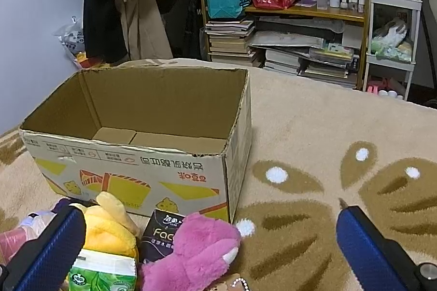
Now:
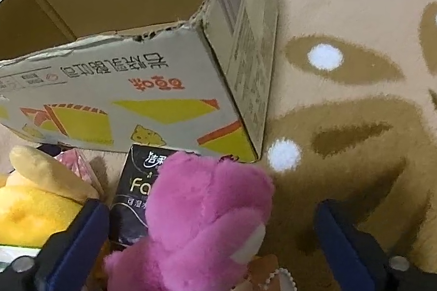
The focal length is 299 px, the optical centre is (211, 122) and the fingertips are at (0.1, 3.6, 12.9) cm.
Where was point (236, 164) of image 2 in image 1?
[224, 222]
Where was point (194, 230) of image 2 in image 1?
[205, 246]
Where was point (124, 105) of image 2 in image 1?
[165, 185]
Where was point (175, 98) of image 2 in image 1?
[198, 186]
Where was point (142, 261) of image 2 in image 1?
[172, 263]
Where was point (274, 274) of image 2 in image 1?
[238, 280]
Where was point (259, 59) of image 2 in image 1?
[238, 172]
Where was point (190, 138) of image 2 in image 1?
[195, 210]
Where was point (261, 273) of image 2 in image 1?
[231, 280]
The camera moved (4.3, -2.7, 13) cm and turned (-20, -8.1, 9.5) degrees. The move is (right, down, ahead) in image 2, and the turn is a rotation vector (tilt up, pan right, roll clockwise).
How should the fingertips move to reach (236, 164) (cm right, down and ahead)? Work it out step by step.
Match in image 1: (224, 222)
Lens distortion: too large to triangulate
Depth ~ 12.4 cm
Right of the camera = (x - centre x) * depth / focal length = (236 - 211) * 12.4 / 299 = 1.0 cm
Down from the camera = (y - centre y) * depth / focal length = (164 - 122) * 12.4 / 299 = 1.7 cm
From the fingertips = (right, down, depth) - fingertips = (1.0, 1.7, 12.4) - (0.1, 3.6, 12.9) = (0.9, -1.9, -0.5) cm
If I closed now, would that point be between the fingertips? no
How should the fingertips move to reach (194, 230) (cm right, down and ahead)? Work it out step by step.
Match in image 1: (205, 246)
Lens distortion: too large to triangulate
Depth ~ 10.5 cm
Right of the camera ~ -0.6 cm
Down from the camera ~ 4.0 cm
From the fingertips = (right, down, depth) - fingertips = (-0.6, 4.0, 10.5) - (0.1, 3.6, 12.9) = (-0.7, 0.4, -2.4) cm
If I closed now, would that point be between the fingertips? yes
